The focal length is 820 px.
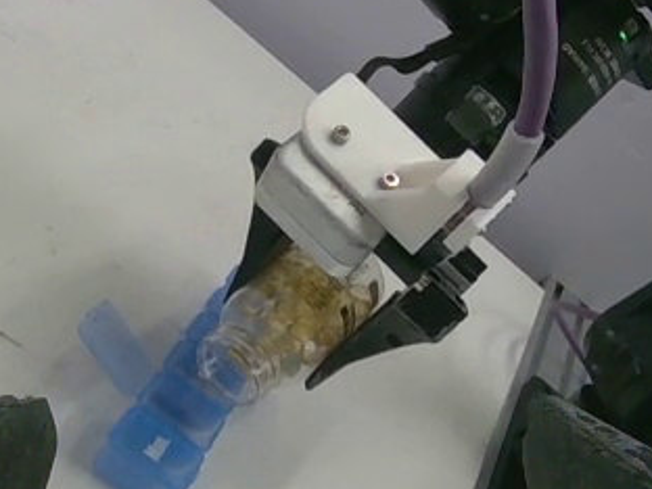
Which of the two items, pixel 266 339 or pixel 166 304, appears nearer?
pixel 266 339

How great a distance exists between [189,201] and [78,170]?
76 mm

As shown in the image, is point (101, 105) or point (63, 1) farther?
point (63, 1)

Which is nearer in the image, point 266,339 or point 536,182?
point 266,339

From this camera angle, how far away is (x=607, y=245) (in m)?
0.786

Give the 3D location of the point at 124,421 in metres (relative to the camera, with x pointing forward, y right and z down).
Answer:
(0.333, -0.084, 0.074)

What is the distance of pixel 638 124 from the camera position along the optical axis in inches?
29.29

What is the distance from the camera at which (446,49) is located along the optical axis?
325 millimetres

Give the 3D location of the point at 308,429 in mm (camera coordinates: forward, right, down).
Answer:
(434, -10, 99)

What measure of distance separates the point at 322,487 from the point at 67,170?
232mm

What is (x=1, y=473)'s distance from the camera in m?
0.121

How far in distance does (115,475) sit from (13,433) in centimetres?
21.2

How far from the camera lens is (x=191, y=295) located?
456mm

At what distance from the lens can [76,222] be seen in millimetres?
444

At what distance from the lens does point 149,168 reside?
1.719 feet

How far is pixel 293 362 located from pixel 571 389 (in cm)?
37.2

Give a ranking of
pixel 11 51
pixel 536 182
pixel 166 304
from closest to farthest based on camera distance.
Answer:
pixel 166 304
pixel 11 51
pixel 536 182

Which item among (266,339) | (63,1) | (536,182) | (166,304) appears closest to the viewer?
(266,339)

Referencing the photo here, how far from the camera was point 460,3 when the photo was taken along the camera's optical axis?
29.9 centimetres

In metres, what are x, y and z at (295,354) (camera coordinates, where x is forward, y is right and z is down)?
(0.357, -0.014, 0.048)

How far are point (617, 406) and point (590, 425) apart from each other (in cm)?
37.3

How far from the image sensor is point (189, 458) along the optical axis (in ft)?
1.108

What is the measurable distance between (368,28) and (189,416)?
20.95 inches
